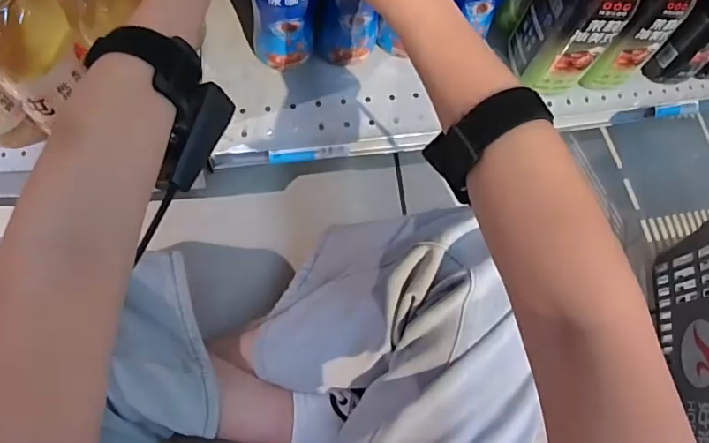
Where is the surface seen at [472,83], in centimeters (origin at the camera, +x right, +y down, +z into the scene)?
(6.2, -6.9, 27.1)

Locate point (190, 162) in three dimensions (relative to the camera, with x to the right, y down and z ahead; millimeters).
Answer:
(-96, -33, 311)

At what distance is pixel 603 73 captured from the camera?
544mm

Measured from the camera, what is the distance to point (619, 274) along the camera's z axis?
0.722 ft

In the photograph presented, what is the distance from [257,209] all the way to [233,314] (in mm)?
125

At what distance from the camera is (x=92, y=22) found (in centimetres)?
32.6

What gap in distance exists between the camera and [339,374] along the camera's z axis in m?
0.484

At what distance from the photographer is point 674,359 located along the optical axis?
60.3 cm

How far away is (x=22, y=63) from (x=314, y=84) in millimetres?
288

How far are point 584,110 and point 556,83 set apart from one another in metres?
0.075

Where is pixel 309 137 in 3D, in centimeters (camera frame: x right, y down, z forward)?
(-4.5, -8.3, 52.9)

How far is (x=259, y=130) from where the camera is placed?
52.1 cm

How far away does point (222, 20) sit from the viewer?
0.536 meters

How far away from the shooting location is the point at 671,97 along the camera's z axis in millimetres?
600

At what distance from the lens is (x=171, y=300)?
1.586 ft
